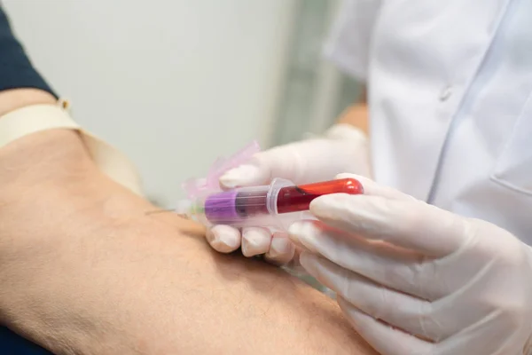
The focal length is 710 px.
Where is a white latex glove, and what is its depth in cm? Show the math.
Pixel: (295, 170)
Opposite edges: (217, 250), (355, 128)
Size in pixels = √((355 - 217)² + (250 - 128)²) = 184 px
Physical size ≈ 11.0 cm
Distance from the camera = focal length × physical size / size in pixels = 710 × 11.0 / 184 = 42.4 cm
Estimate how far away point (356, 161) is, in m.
0.473
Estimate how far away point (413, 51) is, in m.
0.461
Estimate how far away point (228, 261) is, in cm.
39.0
